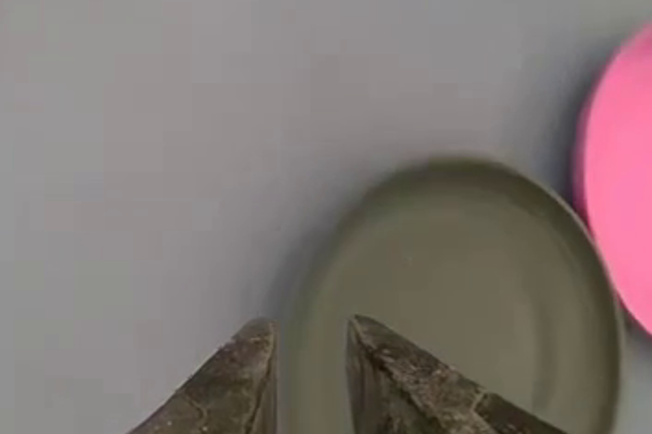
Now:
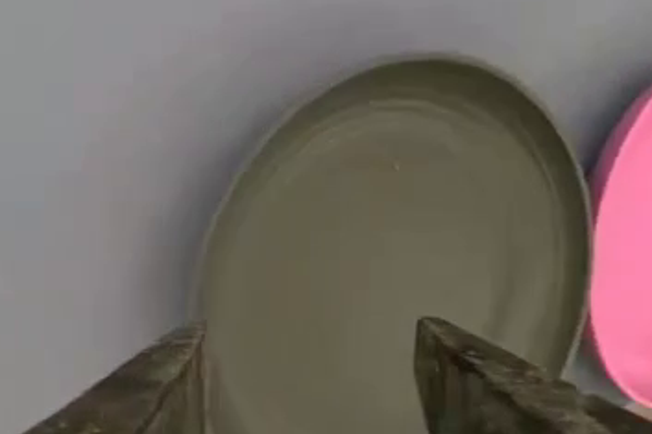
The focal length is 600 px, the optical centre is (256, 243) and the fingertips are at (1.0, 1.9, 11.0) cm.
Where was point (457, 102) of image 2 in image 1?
[454, 188]
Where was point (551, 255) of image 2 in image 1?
[568, 273]
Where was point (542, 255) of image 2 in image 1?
[561, 276]
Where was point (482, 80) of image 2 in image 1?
[468, 168]
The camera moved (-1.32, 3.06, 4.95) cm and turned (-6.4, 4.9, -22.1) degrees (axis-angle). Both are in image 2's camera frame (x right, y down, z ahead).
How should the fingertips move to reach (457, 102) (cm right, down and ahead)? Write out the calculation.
Match in image 1: (454, 188)
Lens distortion: small
With the camera's turn undone = (454, 188) rotated by (6.4, -4.9, 22.1) degrees = (420, 192)
Disparity in y = 192 - 102 = 90 px
Pixels from centre = 192 - 243 = -51 px
Depth = (focal length × move down - pixels from centre × move ahead) / disparity = (600 × 3.06 - (-51) × 4.95) / 90 = (1836 - (-252.45)) / 90 = 2088.45 / 90 = 23.2 cm
Right of the camera = (x - centre x) × depth / focal length = (457 - 256) × 23.2 / 600 = 7.8 cm
Down from the camera = (y - centre y) × depth / focal length = (102 - 243) × 23.2 / 600 = -5.5 cm
Offset = (right, down, depth) - fingertips = (7.8, -5.5, 23.2) - (1.0, 1.9, 11.0) = (6.8, -7.4, 12.2) cm
Would the fingertips close on that exact spot? no
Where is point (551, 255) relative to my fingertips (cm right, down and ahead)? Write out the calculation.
Match in image 1: (568, 273)
Lens distortion: small
With the camera's turn undone = (568, 273) rotated by (6.4, -4.9, 22.1) degrees = (484, 308)
Disparity in x = 484 - 551 = -67 px
Pixels from centre = 484 - 256 = 228 px
Depth = (focal length × move right - pixels from centre × move ahead) / disparity = (600 × (-1.32) - 228 × 4.95) / (-67) = (-792 - 1128.6) / (-67) = -1920.6 / (-67) = 28.7 cm
Right of the camera = (x - centre x) × depth / focal length = (551 - 256) × 28.7 / 600 = 14.1 cm
Down from the camera = (y - centre y) × depth / focal length = (255 - 243) × 28.7 / 600 = 0.6 cm
Offset = (right, down, depth) - fingertips = (14.1, 0.6, 28.7) - (1.0, 1.9, 11.0) = (13.1, -1.3, 17.7) cm
Would the fingertips close on that exact spot? no
